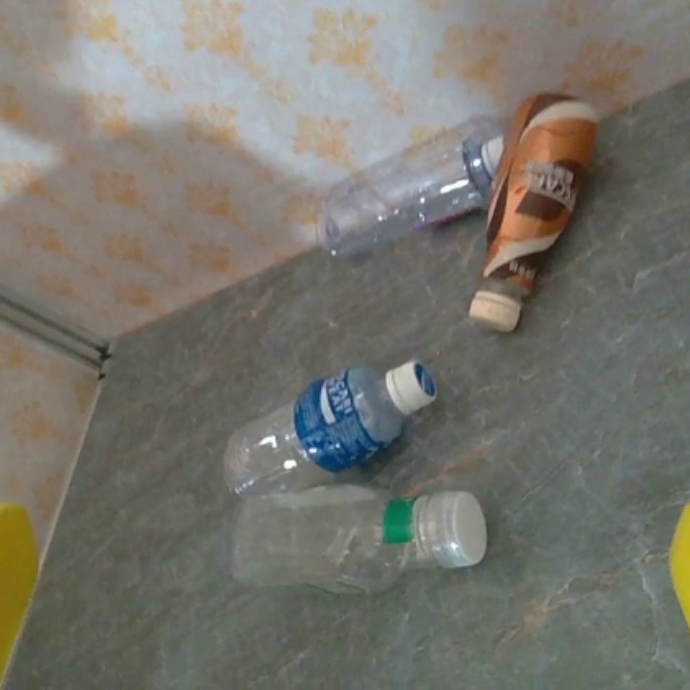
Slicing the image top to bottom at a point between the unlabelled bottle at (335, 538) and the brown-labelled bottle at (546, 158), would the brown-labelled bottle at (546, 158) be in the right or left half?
right

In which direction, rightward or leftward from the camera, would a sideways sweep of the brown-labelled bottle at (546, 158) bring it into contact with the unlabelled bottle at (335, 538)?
leftward

